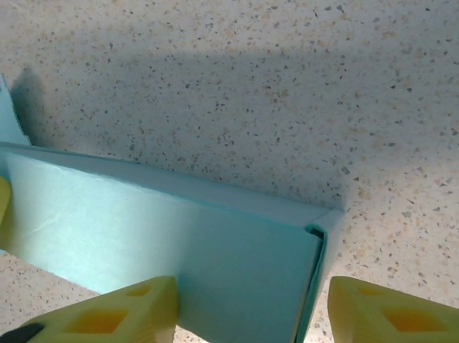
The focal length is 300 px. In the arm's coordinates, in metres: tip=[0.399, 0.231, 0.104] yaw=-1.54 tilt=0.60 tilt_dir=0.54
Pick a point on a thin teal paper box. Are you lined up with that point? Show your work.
Thin teal paper box: at (107, 224)
Going straight down, the gripper lands at: (253, 291)
Error right in the image ≈ -0.050 m
Error up in the image ≈ 0.021 m
Image right, in the arm's axes = (cos(yaw), sin(yaw)) = (cos(-1.54), sin(-1.54)) = (0.031, -1.000)
Image up, in the arm's axes = (-sin(yaw), cos(yaw)) = (1.000, 0.031)
Move = error right × image right + error up × image up = -0.050 × (0.031, -1.000) + 0.021 × (1.000, 0.031) = (0.019, 0.051) m
New position = tip + move = (0.399, 0.231) + (0.019, 0.051) = (0.418, 0.282) m
Length of the move = √(0.019² + 0.051²) = 0.054 m
Lined up (within 0.02 m)? 0.054 ≥ 0.02, so no
